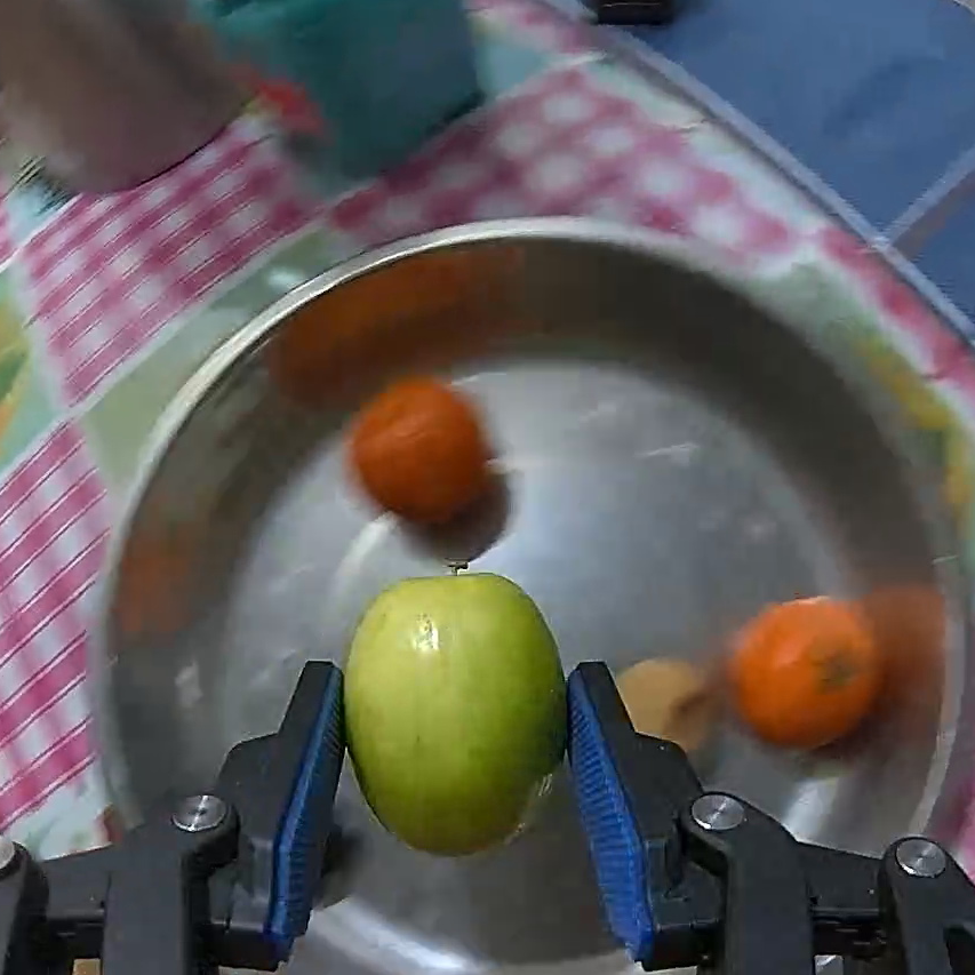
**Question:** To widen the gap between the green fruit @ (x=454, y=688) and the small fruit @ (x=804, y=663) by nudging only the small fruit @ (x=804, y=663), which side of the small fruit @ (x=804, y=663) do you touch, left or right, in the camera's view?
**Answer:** left

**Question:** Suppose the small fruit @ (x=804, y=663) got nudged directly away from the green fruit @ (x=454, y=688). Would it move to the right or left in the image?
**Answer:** right

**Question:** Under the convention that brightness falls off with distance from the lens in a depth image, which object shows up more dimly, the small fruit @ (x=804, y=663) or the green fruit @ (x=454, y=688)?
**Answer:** the small fruit

